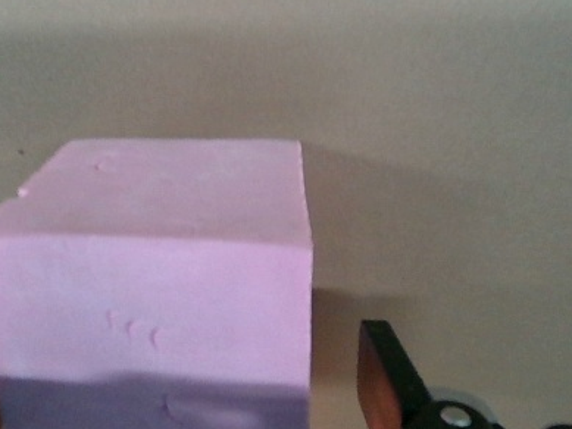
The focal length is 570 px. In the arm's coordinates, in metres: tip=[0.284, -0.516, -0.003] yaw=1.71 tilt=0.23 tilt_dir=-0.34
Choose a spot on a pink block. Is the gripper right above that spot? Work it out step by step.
Pink block: at (150, 275)
Going straight down, the gripper lands at: (195, 334)
Offset right in the image ≈ 0.004 m
Offset up in the image ≈ 0.055 m
Image right, in the arm's axes = (cos(yaw), sin(yaw)) = (cos(1.71), sin(1.71)) = (-0.139, 0.990)
Image up, in the arm's axes = (-sin(yaw), cos(yaw)) = (-0.990, -0.139)
Move = offset right · image right + offset up · image up = 0.004 · (-0.139, 0.990) + 0.055 · (-0.990, -0.139) = (-0.055, -0.004) m
Target = tip + move = (0.284, -0.516) + (-0.055, -0.004) = (0.229, -0.520) m
Distance to move = √((-0.055)² + (-0.004)²) = 0.055 m
Lined up (within 0.02 m)? 0.055 ≥ 0.02, so no
